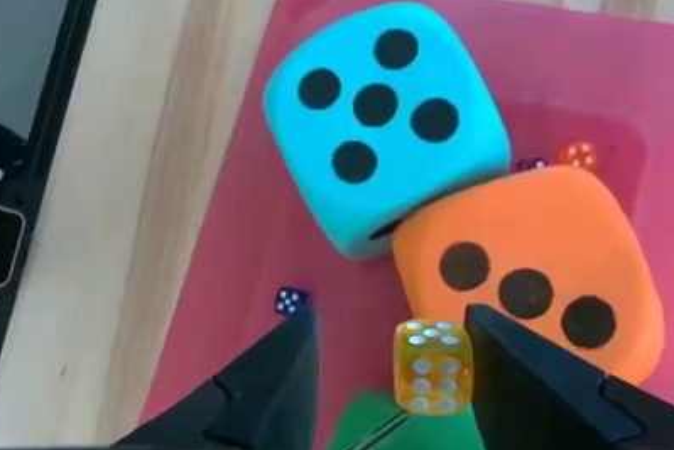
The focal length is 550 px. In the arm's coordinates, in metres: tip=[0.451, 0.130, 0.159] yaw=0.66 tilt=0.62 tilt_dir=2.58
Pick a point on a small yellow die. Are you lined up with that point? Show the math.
Small yellow die: pixel (433, 364)
Spot straight below the gripper: (402, 339)
Error right in the image ≈ 0.006 m
Error up in the image ≈ -0.005 m
Image right, in the arm's axes = (cos(yaw), sin(yaw)) = (cos(0.66), sin(0.66)) = (0.790, 0.613)
Image up, in the arm's axes = (-sin(yaw), cos(yaw)) = (-0.613, 0.790)
Move = error right × image right + error up × image up = 0.006 × (0.790, 0.613) + (-0.005) × (-0.613, 0.790) = (0.008, 0.000) m
Target = tip + move = (0.451, 0.130) + (0.008, 0.000) = (0.459, 0.130) m
Length of the move = √(0.008² + 0.000²) = 0.008 m
Lined up (within 0.02 m)? 0.008 < 0.02, so yes
